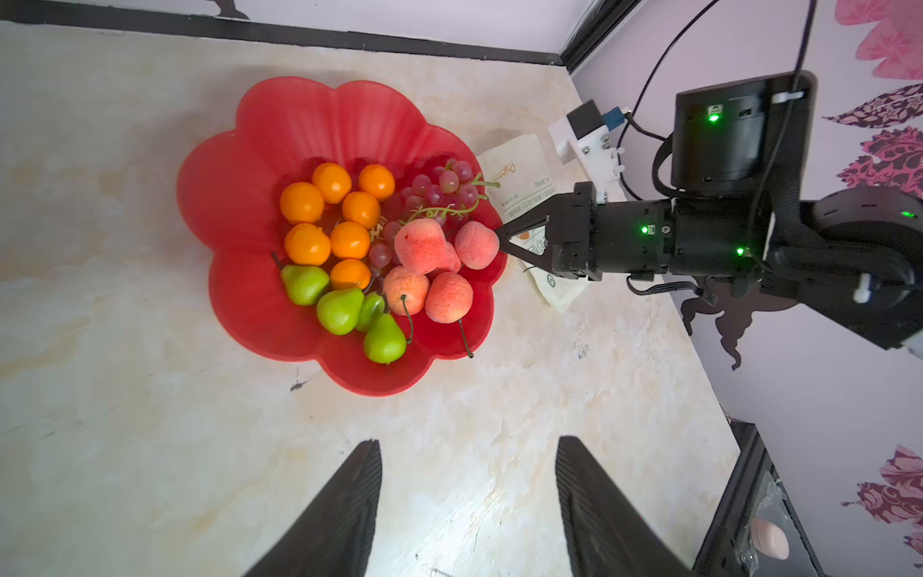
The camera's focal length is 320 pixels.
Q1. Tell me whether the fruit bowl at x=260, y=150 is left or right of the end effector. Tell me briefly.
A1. I'm going with left.

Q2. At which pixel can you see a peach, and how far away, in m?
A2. x=477, y=245, 0.296 meters

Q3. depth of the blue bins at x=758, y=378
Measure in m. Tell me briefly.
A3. This photo doesn't show any blue bins.

